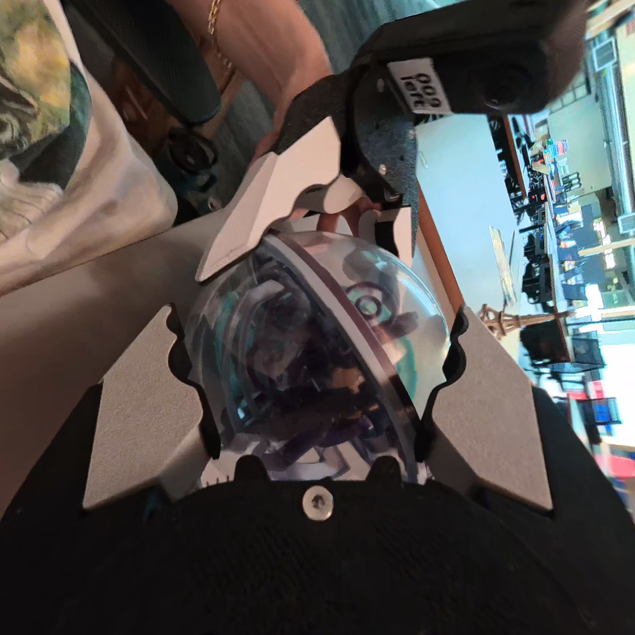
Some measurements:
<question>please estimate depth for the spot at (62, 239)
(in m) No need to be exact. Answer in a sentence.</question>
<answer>The spot at (62, 239) has a depth from the camera of 0.18 m.</answer>
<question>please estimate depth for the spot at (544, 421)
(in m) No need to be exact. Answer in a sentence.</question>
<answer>The spot at (544, 421) has a depth from the camera of 0.07 m.</answer>
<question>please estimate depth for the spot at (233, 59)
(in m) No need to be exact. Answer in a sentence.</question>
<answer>The spot at (233, 59) has a depth from the camera of 0.21 m.</answer>
